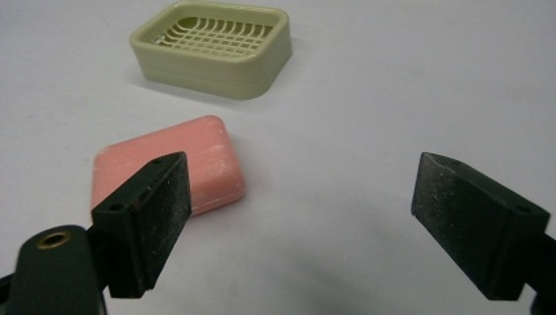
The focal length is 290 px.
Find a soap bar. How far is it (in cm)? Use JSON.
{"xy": [197, 164], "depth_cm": 14.8}
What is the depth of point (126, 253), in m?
0.064
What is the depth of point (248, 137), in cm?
19.7
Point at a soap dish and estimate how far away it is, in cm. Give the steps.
Position in the image: (213, 46)
Edges: (130, 40), (290, 57)
Size in the image = √((290 - 130)² + (57 - 40)²) = 161 px
Real size ≈ 13.3 cm
Depth = focal length × real size / size in the image = 290 × 13.3 / 161 = 24.0 cm
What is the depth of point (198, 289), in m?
0.138
